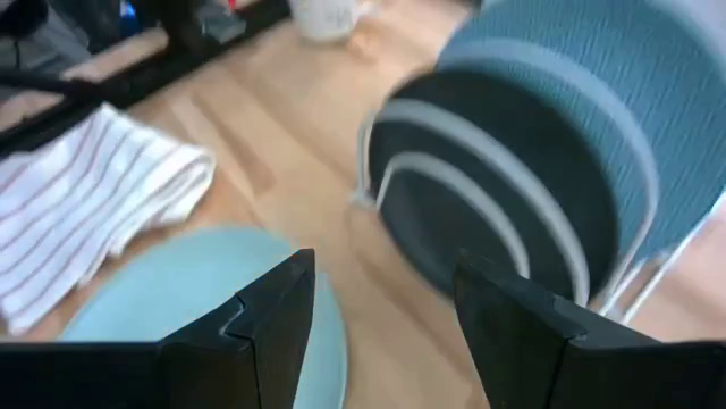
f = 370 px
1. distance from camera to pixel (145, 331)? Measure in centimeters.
34.3 centimeters
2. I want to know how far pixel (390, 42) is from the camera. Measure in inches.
21.2 inches
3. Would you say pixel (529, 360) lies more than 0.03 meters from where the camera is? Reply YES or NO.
YES
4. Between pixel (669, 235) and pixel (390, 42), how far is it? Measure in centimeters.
43.3 centimeters
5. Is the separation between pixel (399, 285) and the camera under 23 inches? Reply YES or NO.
YES
